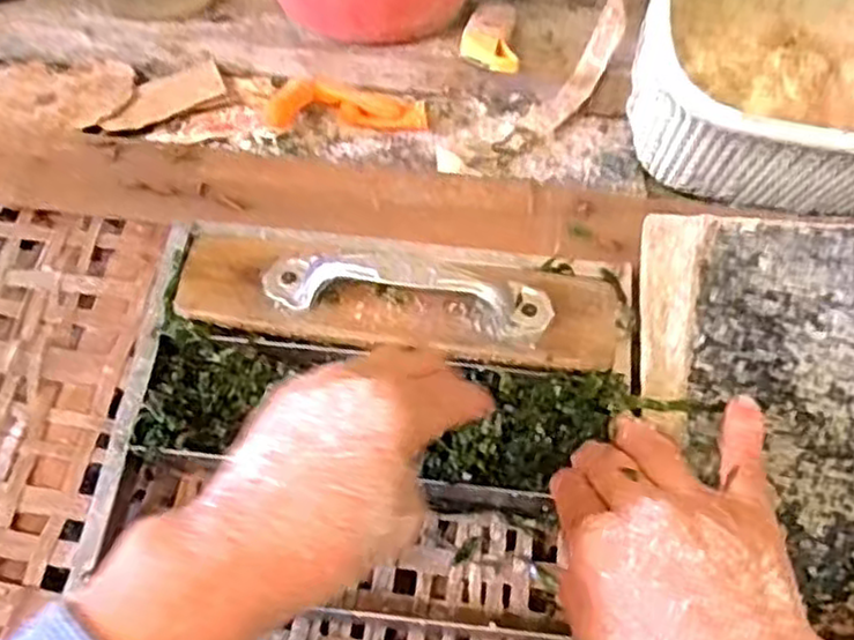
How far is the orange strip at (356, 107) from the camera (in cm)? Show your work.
Opposite edges: (265, 104), (425, 104)
Real size ≈ 11.3 cm
Size in pixels = 425 - 265 = 160 px
Focal length ≈ 820 px
Distance from the camera = focal length × real size / size in pixels = 820 × 11.3 / 160 = 57.9 cm
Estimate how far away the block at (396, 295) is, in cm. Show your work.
Opposite edges: (181, 274), (619, 329)
Real size ≈ 22.0 cm
Size in pixels = √((619 - 181)² + (329 - 274)²) = 441 px
Distance from the camera = focal length × real size / size in pixels = 820 × 22.0 / 441 = 40.9 cm
